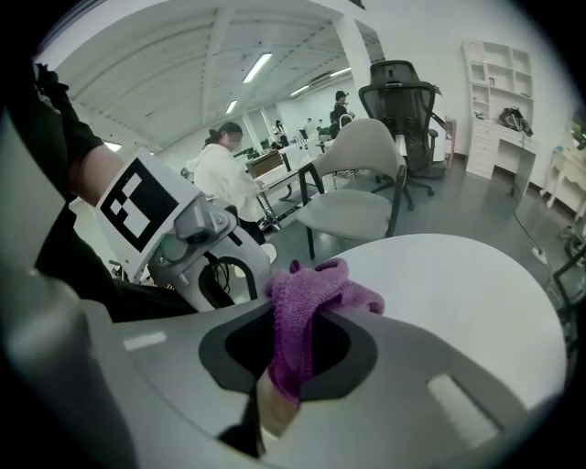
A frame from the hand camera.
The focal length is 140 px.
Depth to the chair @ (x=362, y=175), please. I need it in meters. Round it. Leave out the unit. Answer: 1.81
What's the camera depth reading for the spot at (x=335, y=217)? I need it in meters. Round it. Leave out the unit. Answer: 0.62
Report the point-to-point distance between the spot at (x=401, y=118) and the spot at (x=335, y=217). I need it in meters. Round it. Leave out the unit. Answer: 0.93
